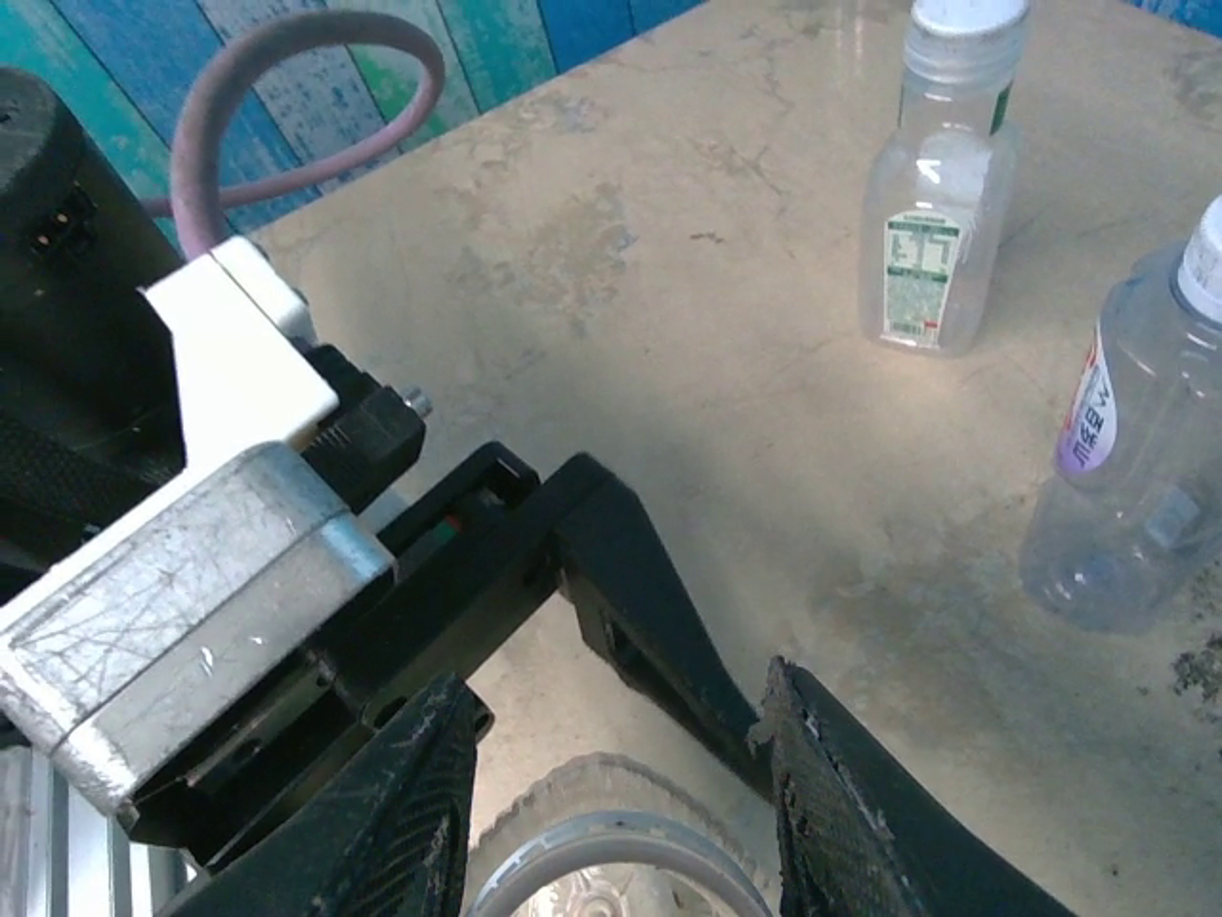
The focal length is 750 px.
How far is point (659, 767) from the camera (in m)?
0.300
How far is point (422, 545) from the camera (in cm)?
15.9
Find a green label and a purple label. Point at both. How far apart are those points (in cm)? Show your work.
Green label: at (919, 274), depth ≈ 33.9 cm
Purple label: at (1091, 423), depth ≈ 20.9 cm
Difference across the image ≈ 7.3 cm
Depth difference = 33.9 - 20.9 = 13.0 cm
Total distance = sqrt(difference across the image^2 + depth difference^2) = sqrt(7.3^2 + 13.0^2) = 14.9 cm
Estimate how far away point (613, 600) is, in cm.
15.2
